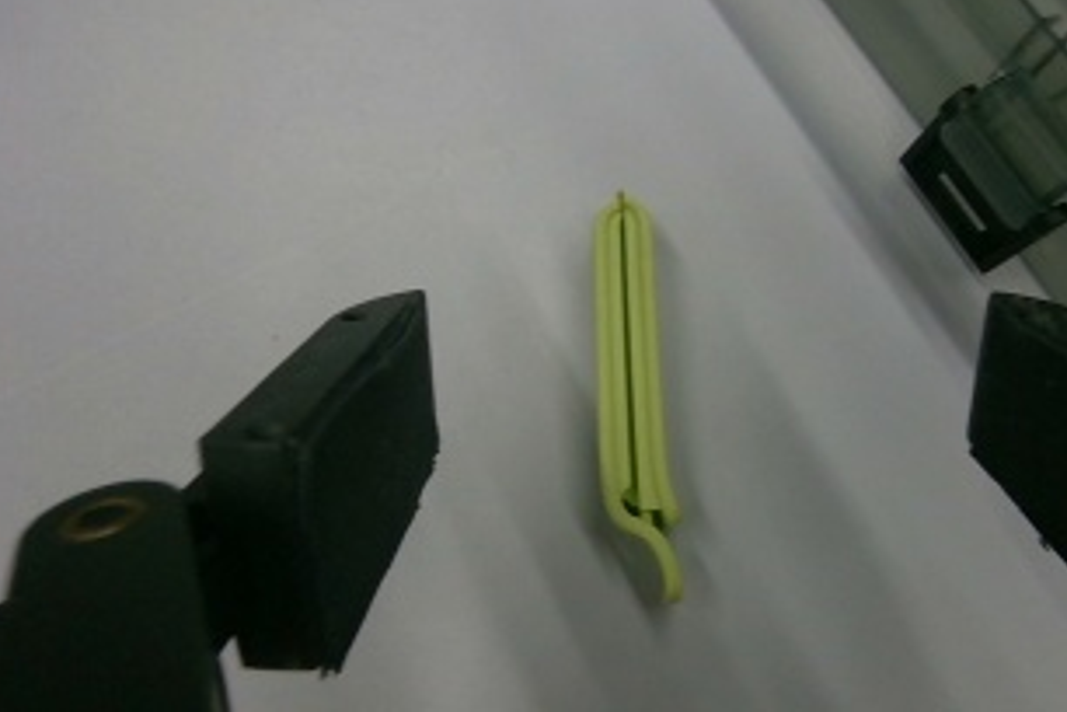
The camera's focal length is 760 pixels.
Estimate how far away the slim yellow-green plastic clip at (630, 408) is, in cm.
12.9
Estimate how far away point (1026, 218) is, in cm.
12.0
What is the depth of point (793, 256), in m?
0.142
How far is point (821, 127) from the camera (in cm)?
15.0
